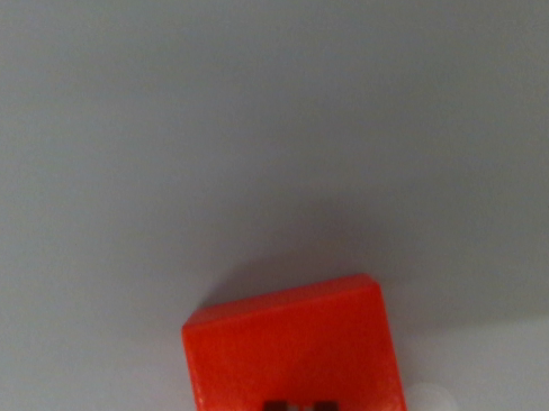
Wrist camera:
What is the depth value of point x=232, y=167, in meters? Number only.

0.168

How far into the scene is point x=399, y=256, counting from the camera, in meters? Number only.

0.170

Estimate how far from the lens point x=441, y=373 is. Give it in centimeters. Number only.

17.1

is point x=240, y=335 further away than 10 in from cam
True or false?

False.

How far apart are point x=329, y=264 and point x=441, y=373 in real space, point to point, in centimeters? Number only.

3.9

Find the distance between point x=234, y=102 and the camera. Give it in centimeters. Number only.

16.7

